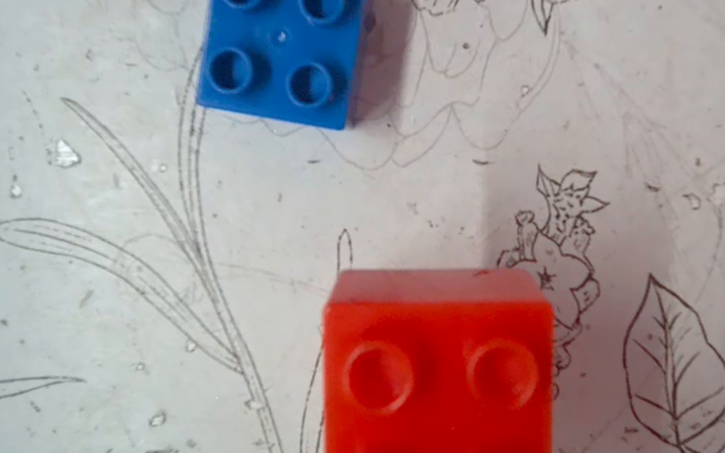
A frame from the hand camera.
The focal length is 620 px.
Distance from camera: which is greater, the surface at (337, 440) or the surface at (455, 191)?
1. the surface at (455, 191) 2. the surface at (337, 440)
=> 1.
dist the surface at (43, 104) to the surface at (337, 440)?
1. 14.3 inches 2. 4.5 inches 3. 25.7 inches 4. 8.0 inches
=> 2.
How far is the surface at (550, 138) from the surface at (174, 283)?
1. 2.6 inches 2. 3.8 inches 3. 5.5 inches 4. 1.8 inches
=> 2.
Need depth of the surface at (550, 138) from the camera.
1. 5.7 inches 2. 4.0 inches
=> 1.
